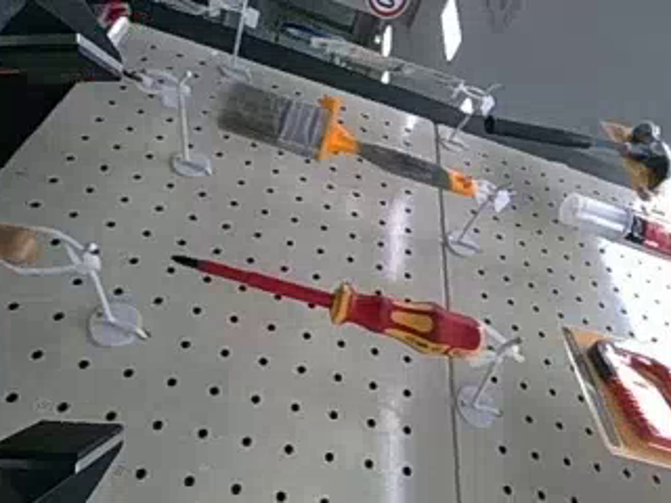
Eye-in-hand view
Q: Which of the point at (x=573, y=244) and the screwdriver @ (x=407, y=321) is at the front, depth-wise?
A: It's the screwdriver @ (x=407, y=321).
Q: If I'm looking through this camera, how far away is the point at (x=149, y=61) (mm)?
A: I'd estimate 517 mm.
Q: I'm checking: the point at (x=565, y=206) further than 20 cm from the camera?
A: Yes.
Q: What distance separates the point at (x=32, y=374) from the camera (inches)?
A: The depth is 11.7 in.
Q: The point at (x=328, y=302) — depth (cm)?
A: I'd say 28.5 cm.
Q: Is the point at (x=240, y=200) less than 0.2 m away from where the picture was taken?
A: No.
